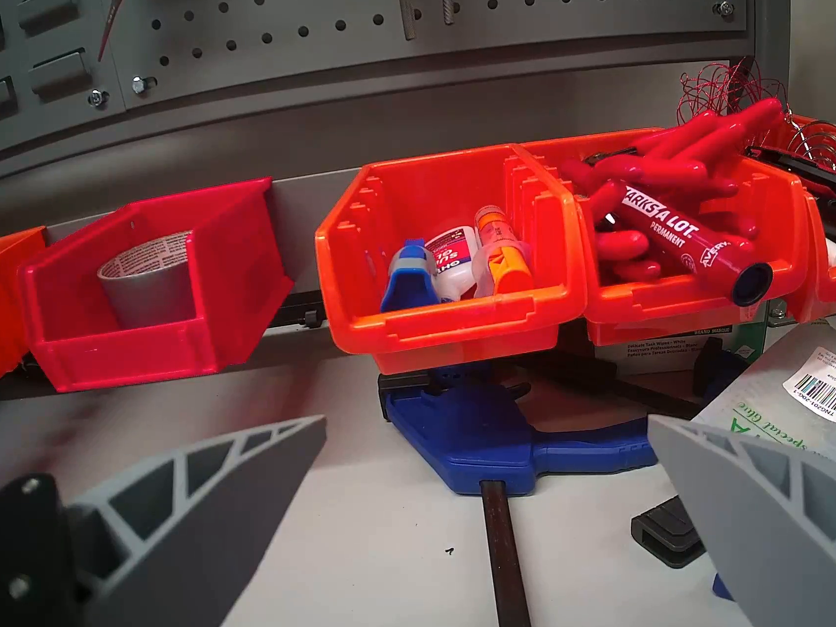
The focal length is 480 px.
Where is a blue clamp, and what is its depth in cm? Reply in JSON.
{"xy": [466, 425], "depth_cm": 27.4}
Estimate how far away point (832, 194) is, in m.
0.223
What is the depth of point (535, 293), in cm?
19.5
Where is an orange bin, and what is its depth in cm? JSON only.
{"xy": [400, 201], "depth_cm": 31.9}
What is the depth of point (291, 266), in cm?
33.1
